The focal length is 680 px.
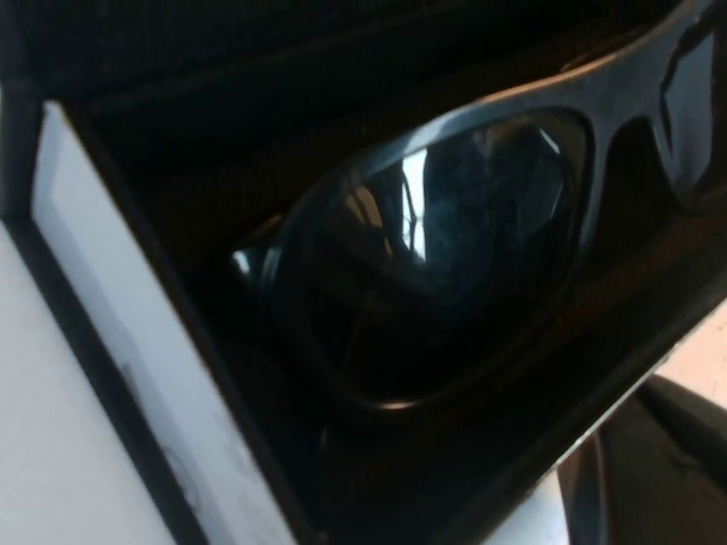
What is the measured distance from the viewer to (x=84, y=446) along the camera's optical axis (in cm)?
12.2

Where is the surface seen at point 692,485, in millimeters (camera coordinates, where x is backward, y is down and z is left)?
(-80, 24, -39)

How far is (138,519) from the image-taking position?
12.3 cm

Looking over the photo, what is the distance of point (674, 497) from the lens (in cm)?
7.6

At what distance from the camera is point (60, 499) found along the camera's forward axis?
11.9 centimetres

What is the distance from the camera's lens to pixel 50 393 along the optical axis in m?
0.12

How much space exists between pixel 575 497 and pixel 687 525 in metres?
0.04

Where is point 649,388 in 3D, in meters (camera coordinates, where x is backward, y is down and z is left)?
(-0.104, 0.016, -0.043)

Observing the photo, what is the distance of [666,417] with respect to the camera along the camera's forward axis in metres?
0.10

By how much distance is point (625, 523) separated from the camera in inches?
2.82

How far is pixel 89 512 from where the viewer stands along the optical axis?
0.12 meters

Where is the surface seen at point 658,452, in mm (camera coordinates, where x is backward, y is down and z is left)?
(-86, 21, -37)

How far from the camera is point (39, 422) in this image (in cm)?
12.1
